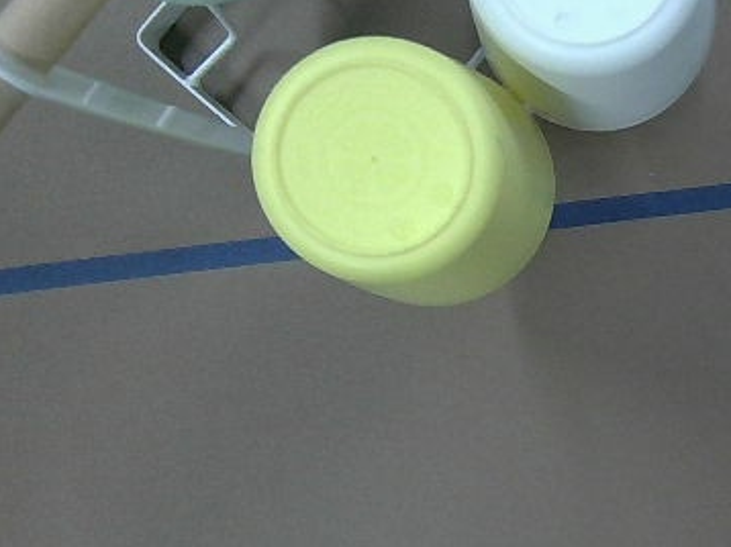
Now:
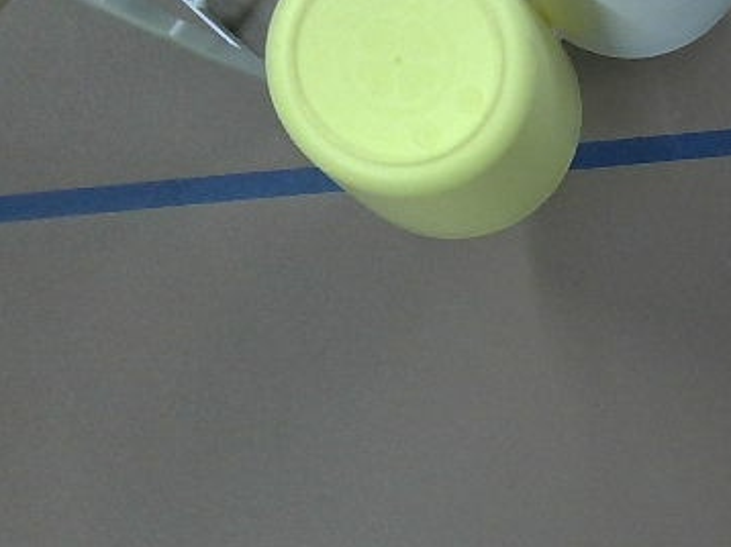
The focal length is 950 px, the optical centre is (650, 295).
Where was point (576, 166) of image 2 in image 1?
[555, 226]
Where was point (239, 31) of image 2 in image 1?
[233, 106]
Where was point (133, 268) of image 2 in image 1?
[134, 334]
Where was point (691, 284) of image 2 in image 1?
[669, 336]
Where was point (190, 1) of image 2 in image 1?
[185, 80]
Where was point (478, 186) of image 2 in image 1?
[453, 270]
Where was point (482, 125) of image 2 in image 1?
[454, 217]
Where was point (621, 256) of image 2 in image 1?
[602, 310]
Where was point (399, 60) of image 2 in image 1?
[375, 159]
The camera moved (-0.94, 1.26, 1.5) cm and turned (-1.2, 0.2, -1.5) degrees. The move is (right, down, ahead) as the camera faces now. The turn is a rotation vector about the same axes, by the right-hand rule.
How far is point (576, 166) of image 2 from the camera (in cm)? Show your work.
In image 1: (555, 226)
Lens distortion: small
Corrected for the turn = (555, 226) rotated by (1.2, -0.2, 1.5) degrees = (554, 203)
Disparity in y = 203 - 166 = 37 px
Pixels from centre = 203 - 295 = -92 px
Depth = (focal length · move down - pixels from centre · move ahead) / disparity = (950 · 1.26 - (-92) · 1.5) / 37 = (1197 - (-138)) / 37 = 1335 / 37 = 36.1 cm
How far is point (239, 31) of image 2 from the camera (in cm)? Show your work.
In image 1: (233, 106)
Lens distortion: small
Corrected for the turn = (233, 106) rotated by (1.2, -0.2, 1.5) degrees = (233, 74)
Disparity in y = 74 - 31 = 43 px
Pixels from centre = 74 - 295 = -221 px
Depth = (focal length · move down - pixels from centre · move ahead) / disparity = (950 · 1.26 - (-221) · 1.5) / 43 = (1197 - (-331.5)) / 43 = 1528.5 / 43 = 35.5 cm
